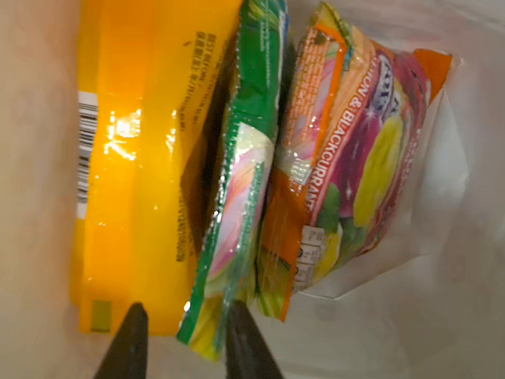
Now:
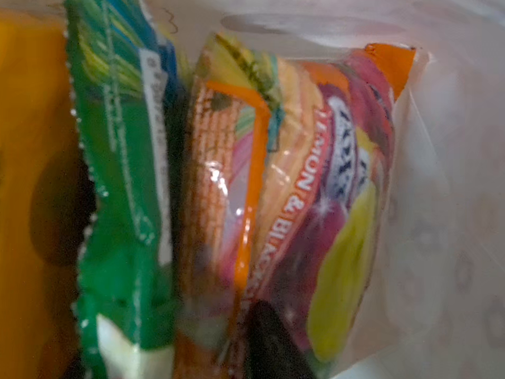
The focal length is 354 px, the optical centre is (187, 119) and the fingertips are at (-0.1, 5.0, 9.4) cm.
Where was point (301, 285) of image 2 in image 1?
[356, 167]
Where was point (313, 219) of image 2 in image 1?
[365, 119]
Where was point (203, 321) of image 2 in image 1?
[295, 163]
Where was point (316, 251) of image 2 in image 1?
[365, 145]
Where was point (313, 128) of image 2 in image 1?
[369, 62]
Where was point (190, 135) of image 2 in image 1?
[301, 57]
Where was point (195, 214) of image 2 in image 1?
[299, 99]
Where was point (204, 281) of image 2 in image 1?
[299, 137]
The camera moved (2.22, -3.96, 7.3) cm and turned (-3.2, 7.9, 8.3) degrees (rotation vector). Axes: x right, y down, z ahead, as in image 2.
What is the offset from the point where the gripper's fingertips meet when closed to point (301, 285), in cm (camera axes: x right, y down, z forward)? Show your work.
In image 1: (356, 167)
Lens distortion: small
Without the rotation = (356, 167) rotated by (3.2, -7.9, -8.3) degrees = (302, 125)
Disparity in y = 125 - 285 = -160 px
Pixels from centre = 125 - 119 = 6 px
Depth = (focal length * move down - pixels from centre * move ahead) / disparity = (354 * (-3.96) - 6 * 7.3) / (-160) = (-1401.84 - 43.8) / (-160) = -1445.64 / (-160) = 9.0 cm
Right of the camera ≈ 2.9 cm
Down from the camera ≈ 4.0 cm
From the fingertips = (right, down, depth) - fingertips = (2.9, 4.0, 9.0) - (-0.1, 5.0, 9.4) = (3.0, -1.0, -0.4) cm
Is that point where the fingertips would close? maybe
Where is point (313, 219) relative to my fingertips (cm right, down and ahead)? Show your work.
In image 1: (365, 119)
Lens distortion: small
Without the rotation = (365, 119) rotated by (3.2, -7.9, -8.3) degrees = (305, 79)
Disparity in y = 79 - 219 = -140 px
Pixels from centre = 79 - 119 = -40 px
Depth = (focal length * move down - pixels from centre * move ahead) / disparity = (354 * (-3.96) - (-40) * 7.3) / (-140) = (-1401.84 - (-292)) / (-140) = -1109.84 / (-140) = 7.9 cm
Right of the camera = (x - centre x) * depth / focal length = (313 - 187) * 7.9 / 354 = 2.8 cm
Down from the camera = (y - centre y) * depth / focal length = (219 - 119) * 7.9 / 354 = 2.2 cm
From the fingertips = (right, down, depth) - fingertips = (2.8, 2.2, 7.9) - (-0.1, 5.0, 9.4) = (2.9, -2.8, -1.5) cm
Is that point where the fingertips would close? no
